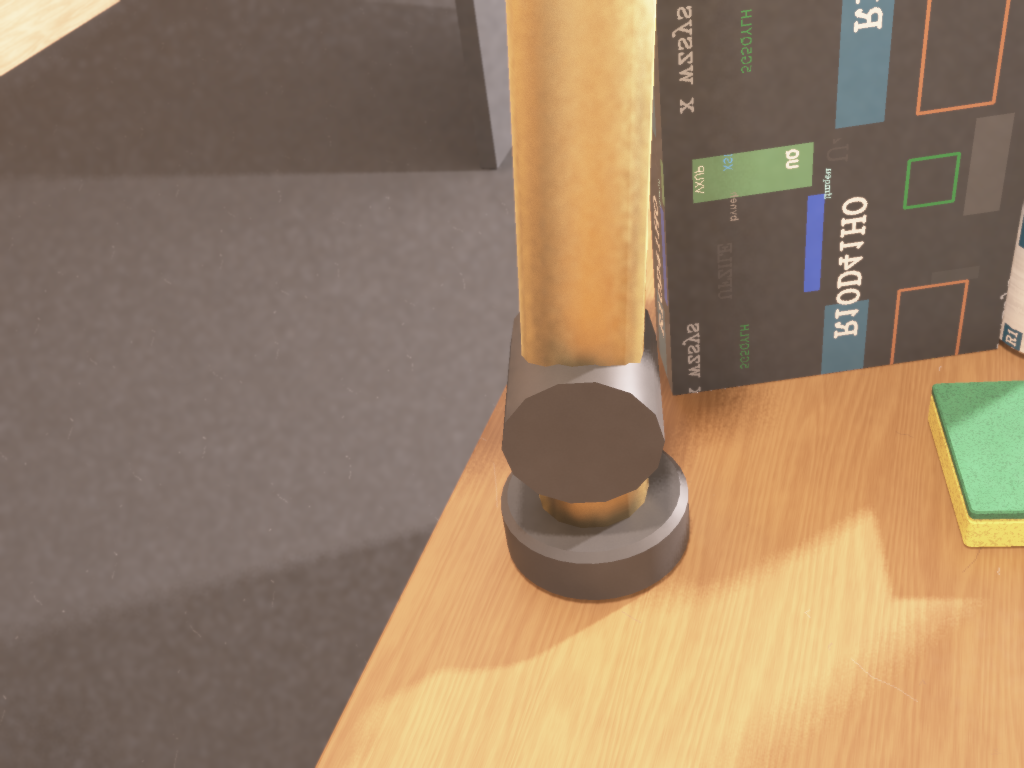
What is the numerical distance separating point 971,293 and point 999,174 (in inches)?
3.09

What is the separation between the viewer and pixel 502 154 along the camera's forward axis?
2377 mm

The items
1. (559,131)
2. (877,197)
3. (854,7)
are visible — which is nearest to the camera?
(559,131)

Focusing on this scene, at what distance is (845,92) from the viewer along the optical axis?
60.1 centimetres

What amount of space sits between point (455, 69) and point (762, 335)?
2238mm

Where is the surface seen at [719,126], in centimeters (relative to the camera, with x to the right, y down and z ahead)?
(10.9, -13.5, 60.7)

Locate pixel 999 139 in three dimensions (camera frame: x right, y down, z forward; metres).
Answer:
(0.263, -0.132, 0.625)

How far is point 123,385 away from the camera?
192.4 centimetres

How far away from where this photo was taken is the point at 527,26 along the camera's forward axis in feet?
1.43

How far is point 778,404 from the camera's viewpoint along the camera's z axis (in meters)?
0.70

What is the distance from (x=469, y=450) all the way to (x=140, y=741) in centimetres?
59.6

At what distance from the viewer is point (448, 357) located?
187.7 centimetres

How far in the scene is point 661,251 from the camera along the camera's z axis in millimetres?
673

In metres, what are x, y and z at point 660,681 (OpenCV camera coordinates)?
(0.071, 0.142, 0.552)

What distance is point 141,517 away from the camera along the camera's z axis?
5.453 feet

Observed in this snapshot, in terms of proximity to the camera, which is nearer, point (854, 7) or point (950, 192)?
point (854, 7)

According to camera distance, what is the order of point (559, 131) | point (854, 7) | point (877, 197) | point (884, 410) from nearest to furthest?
point (559, 131) → point (854, 7) → point (877, 197) → point (884, 410)

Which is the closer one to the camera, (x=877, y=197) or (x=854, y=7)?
(x=854, y=7)

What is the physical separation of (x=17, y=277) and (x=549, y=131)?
204.5cm

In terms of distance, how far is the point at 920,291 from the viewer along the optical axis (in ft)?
2.24

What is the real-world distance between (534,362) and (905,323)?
0.910 ft

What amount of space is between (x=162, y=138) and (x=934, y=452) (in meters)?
2.36
